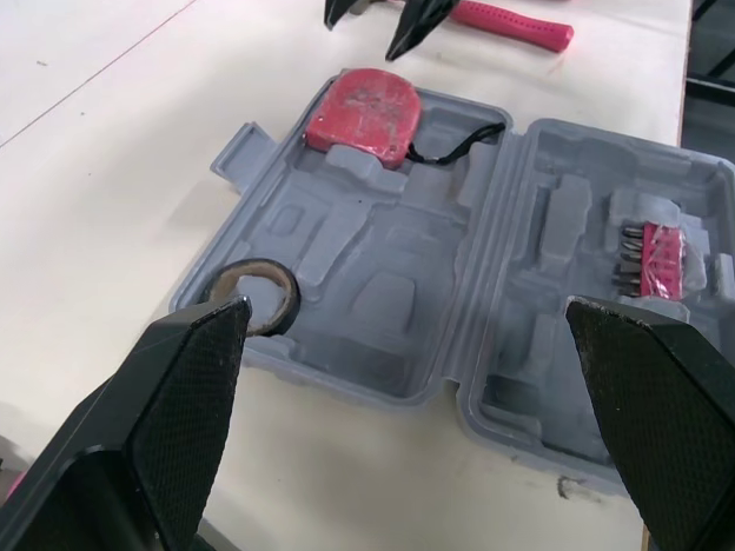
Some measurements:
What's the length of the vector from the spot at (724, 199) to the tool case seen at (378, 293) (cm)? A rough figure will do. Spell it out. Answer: twenty centimetres
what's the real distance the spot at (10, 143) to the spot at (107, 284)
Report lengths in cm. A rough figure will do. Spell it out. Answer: sixteen centimetres
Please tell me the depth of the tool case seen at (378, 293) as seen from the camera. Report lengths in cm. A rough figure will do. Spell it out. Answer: twenty-two centimetres
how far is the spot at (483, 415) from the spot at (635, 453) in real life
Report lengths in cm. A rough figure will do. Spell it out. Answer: ten centimetres
